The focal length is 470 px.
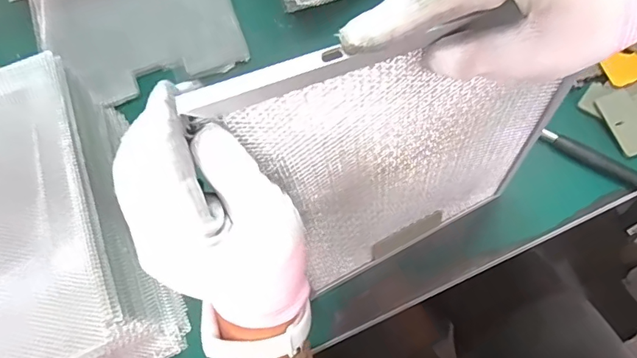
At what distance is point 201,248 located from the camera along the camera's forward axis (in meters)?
0.225

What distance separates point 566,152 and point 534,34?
1.335ft

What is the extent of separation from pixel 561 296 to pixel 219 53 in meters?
0.572

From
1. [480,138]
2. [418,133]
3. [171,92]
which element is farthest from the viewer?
[480,138]

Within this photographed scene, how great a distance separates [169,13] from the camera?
2.378 ft

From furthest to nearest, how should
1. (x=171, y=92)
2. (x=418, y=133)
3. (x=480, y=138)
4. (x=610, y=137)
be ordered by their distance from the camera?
1. (x=610, y=137)
2. (x=480, y=138)
3. (x=418, y=133)
4. (x=171, y=92)

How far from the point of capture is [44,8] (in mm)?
761

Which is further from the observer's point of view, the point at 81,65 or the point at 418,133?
the point at 81,65

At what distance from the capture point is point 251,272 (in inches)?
9.54

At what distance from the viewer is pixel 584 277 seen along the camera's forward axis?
49.36 inches

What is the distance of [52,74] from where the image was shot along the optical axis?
0.529 meters

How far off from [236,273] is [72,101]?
0.394m

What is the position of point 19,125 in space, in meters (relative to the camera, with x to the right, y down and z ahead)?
(-0.297, -0.054, 0.503)

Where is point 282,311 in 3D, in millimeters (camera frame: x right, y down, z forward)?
(-20, 77, 272)

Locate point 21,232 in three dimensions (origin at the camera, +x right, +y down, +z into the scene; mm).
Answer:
(-280, 52, 475)

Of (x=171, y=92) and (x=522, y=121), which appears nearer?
(x=171, y=92)

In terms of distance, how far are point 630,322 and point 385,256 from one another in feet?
3.398

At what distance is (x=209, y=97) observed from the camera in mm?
214

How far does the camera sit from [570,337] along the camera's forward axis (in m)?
0.549

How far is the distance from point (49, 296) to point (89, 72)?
346 millimetres

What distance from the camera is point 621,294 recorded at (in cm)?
118.6

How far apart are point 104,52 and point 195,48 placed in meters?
0.126

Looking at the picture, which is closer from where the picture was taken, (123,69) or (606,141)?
(606,141)
